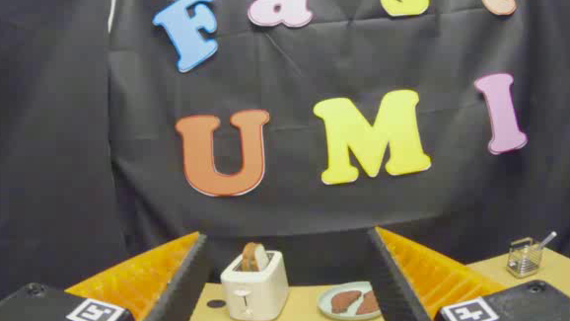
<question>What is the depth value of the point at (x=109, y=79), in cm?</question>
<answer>103.8</answer>
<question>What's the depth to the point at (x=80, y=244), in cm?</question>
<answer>87.0</answer>
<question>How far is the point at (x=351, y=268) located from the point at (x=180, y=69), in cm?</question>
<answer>95.9</answer>
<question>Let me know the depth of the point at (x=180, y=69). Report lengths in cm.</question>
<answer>106.8</answer>
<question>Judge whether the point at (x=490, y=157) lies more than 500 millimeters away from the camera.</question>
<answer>Yep.</answer>
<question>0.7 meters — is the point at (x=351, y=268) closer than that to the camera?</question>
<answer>Nope.</answer>
